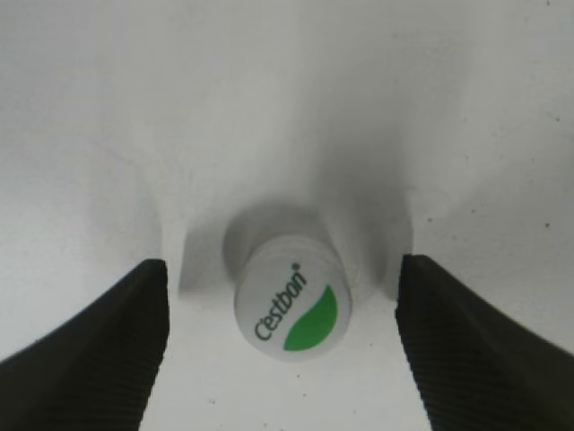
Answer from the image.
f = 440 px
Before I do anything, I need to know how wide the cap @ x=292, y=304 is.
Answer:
About 2.8 cm, judging by the image.
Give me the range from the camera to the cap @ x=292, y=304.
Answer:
That's 10.7 cm.
